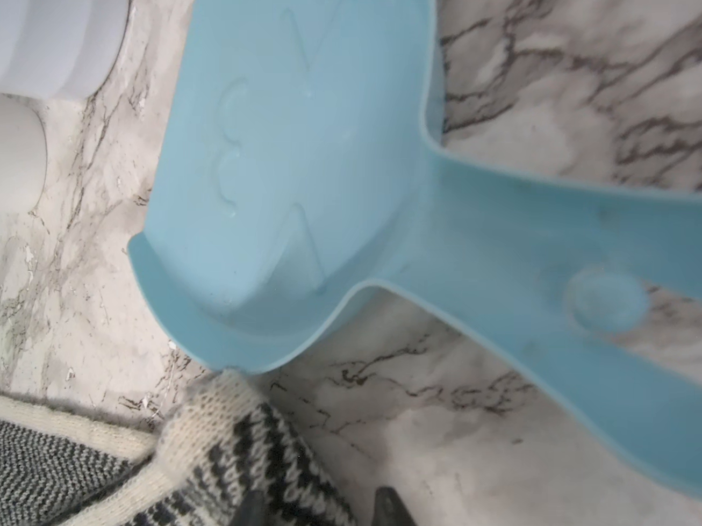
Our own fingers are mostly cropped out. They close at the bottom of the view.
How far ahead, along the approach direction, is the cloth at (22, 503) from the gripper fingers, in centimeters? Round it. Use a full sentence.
Along where the gripper points, the separation between its tips and the cloth at (22, 503) is 11 centimeters.
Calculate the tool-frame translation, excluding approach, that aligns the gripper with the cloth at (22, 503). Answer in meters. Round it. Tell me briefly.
You'd move 0.21 meters to the left and 0.14 meters down.
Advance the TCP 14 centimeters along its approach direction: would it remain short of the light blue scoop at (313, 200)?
nope
